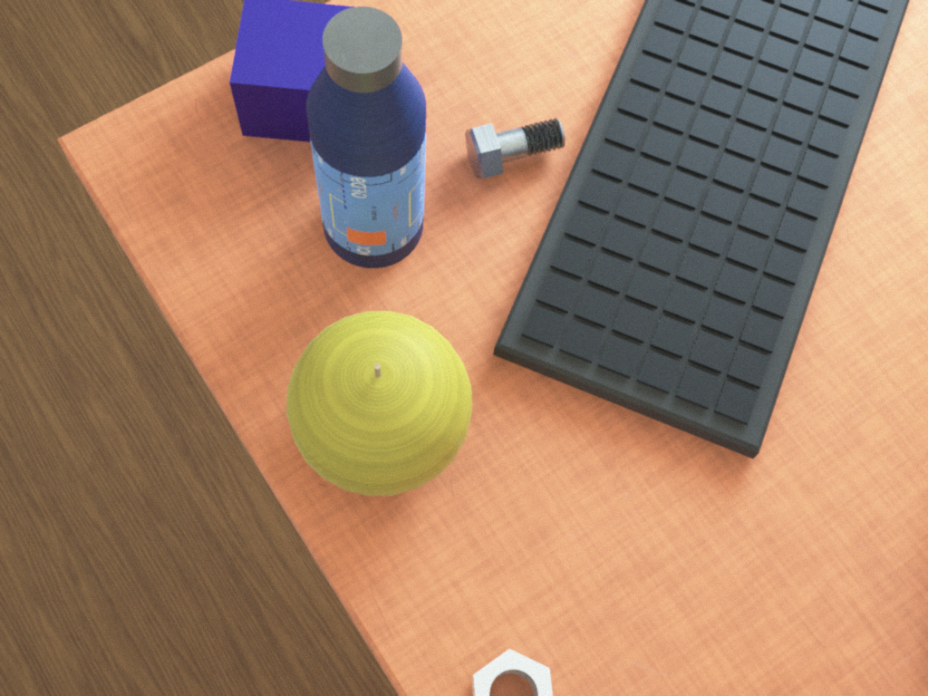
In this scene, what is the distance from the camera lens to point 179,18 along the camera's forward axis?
143.6 cm

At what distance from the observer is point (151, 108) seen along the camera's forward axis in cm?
61.1

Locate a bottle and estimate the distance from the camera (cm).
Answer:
[368, 140], 47.9 cm

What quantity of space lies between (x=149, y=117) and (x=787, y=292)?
0.33m

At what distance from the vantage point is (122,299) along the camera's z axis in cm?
130.3

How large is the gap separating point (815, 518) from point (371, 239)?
0.788 ft

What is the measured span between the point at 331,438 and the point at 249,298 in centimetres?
11.7

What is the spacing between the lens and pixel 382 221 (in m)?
0.54

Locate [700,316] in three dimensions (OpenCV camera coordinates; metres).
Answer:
(0.112, -0.015, 0.567)

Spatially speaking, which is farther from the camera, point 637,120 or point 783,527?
point 637,120

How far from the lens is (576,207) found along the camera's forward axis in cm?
58.2

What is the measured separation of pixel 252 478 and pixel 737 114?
76.7cm

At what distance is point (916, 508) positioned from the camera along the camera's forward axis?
0.55 meters

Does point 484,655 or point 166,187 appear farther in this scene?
point 166,187

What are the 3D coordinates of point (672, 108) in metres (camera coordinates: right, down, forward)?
(0.105, -0.121, 0.604)

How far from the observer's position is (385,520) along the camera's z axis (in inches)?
21.26

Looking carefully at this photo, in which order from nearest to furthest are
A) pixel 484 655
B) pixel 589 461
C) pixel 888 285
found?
pixel 484 655, pixel 589 461, pixel 888 285

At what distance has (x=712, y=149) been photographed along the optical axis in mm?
597
